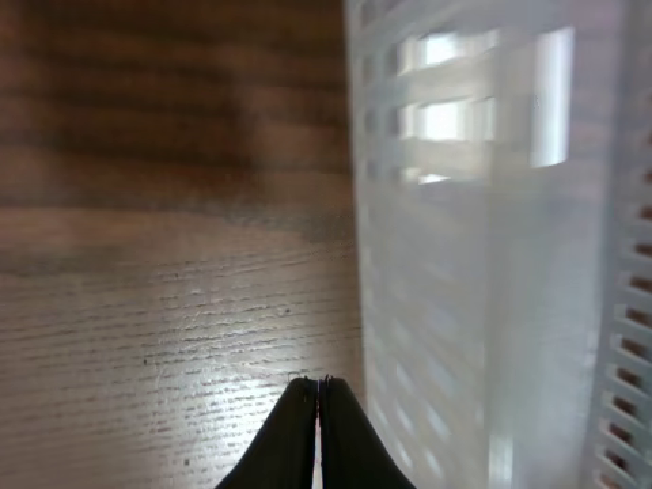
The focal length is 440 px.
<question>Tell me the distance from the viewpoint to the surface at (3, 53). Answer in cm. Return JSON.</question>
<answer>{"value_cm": 10.8}</answer>
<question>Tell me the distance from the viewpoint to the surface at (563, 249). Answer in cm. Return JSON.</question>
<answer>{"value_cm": 17.8}</answer>
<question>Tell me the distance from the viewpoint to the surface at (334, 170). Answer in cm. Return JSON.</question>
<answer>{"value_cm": 14.2}</answer>
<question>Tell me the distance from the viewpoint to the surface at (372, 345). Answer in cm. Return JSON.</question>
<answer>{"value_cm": 16.4}</answer>
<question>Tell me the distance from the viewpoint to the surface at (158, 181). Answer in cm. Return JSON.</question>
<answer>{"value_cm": 12.7}</answer>
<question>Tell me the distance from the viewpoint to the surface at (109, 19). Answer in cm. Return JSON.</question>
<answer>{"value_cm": 11.3}</answer>
